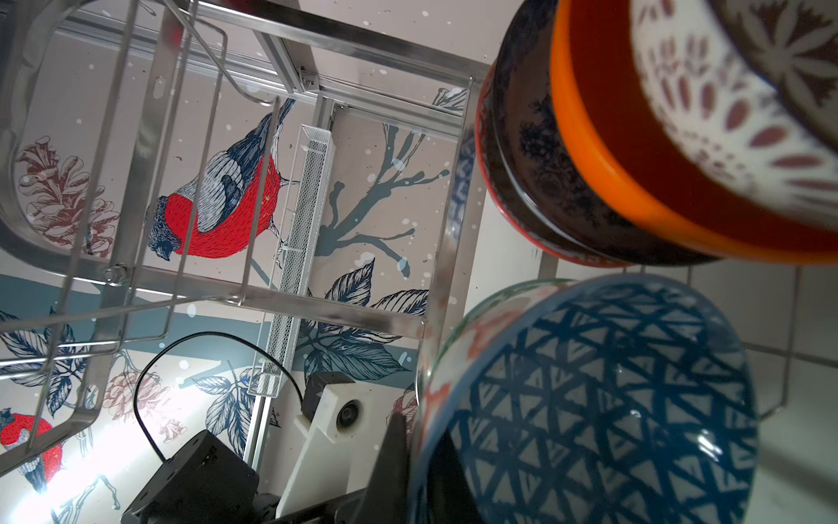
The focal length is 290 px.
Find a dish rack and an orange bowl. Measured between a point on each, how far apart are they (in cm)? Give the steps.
Dish rack: at (179, 49), depth ≈ 17.1 cm
Orange bowl: at (630, 162), depth ≈ 7.5 cm
Difference across the image ≈ 21.3 cm
Depth difference = 17.1 - 7.5 = 9.6 cm
Distance = sqrt(difference across the image^2 + depth difference^2) = sqrt(21.3^2 + 9.6^2) = 23.4 cm
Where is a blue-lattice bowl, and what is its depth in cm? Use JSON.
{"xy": [600, 415], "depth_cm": 12.0}
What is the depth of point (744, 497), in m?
0.09
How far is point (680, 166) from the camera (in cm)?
7.2
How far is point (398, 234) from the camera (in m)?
0.64
